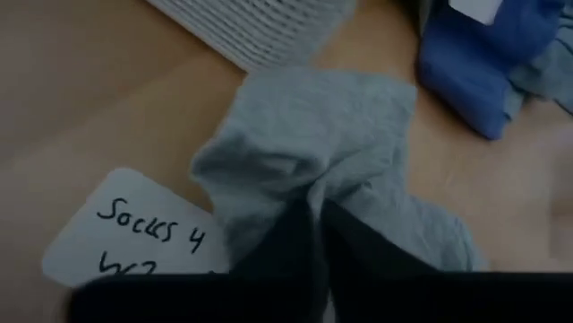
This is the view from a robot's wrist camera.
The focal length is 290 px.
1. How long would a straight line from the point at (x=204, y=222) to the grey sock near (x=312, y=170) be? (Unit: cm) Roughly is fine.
4 cm.
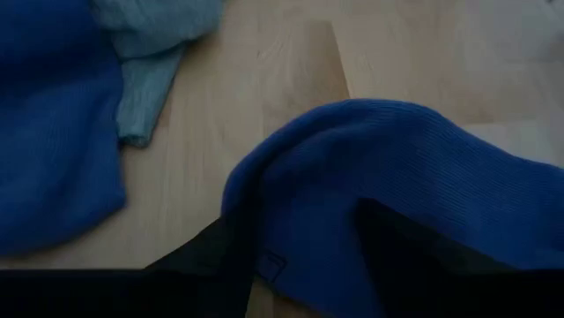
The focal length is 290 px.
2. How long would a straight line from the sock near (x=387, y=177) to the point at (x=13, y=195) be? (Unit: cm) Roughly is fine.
13 cm.
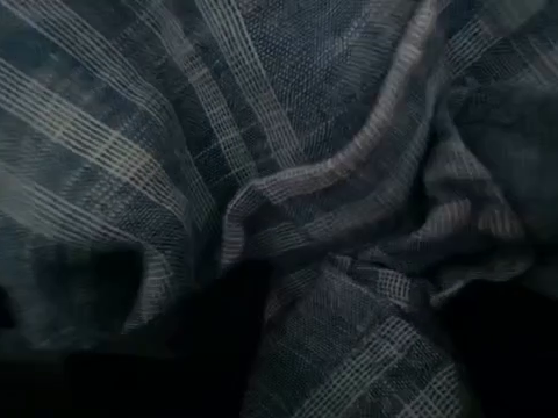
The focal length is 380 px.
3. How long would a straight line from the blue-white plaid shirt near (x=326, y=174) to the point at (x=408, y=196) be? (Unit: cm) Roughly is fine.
2 cm.
